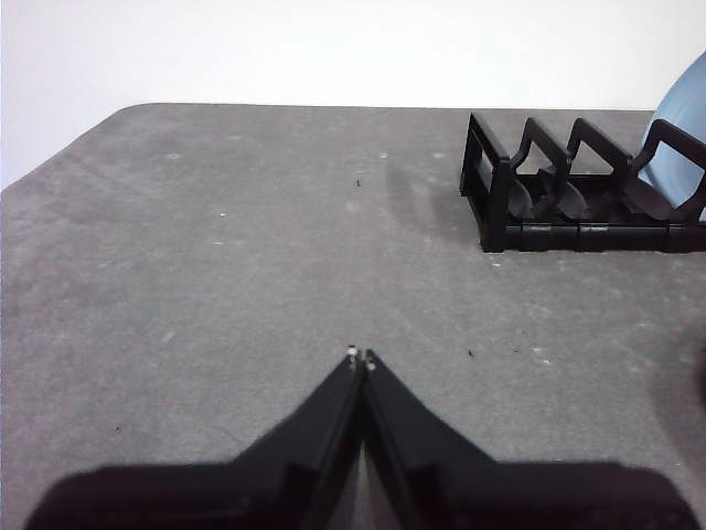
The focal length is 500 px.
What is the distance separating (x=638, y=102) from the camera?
2.449 ft

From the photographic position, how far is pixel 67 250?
0.395m

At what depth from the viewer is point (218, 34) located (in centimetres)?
69.6

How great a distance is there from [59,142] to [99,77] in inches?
4.98

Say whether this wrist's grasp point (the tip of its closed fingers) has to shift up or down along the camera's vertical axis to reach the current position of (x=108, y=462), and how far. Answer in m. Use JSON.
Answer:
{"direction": "down", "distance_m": 0.066}

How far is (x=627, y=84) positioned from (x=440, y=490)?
82.8cm

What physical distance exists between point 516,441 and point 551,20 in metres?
0.633

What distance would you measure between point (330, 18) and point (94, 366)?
57.1 cm

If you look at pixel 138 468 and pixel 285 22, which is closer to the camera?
pixel 138 468

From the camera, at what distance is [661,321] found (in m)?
0.332

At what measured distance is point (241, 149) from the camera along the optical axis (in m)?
0.586

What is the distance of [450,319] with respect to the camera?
0.331 m

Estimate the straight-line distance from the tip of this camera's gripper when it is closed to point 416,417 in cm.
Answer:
4.1

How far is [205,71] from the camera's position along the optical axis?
28.38 inches

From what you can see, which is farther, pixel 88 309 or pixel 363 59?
pixel 363 59

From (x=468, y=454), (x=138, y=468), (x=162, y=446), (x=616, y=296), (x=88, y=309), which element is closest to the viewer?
(x=138, y=468)

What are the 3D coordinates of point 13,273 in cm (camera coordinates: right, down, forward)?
(-25.4, 0.5, 36.8)

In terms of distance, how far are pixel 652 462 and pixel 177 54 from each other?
72.8cm

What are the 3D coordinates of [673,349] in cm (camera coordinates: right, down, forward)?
(19.2, 5.2, 31.1)

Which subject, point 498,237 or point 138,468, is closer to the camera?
point 138,468

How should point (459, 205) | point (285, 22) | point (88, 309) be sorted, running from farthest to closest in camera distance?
1. point (285, 22)
2. point (459, 205)
3. point (88, 309)

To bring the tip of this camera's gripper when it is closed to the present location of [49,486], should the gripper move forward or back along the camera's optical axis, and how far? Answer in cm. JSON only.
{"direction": "forward", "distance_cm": 9.5}

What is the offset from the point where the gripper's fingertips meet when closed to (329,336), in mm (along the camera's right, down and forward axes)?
(-20, 17, 182)

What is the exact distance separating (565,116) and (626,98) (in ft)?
0.365

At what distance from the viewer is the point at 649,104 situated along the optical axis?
2.451ft

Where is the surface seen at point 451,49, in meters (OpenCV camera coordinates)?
(0.127, -0.305, 0.707)

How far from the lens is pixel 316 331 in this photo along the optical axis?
0.318 metres
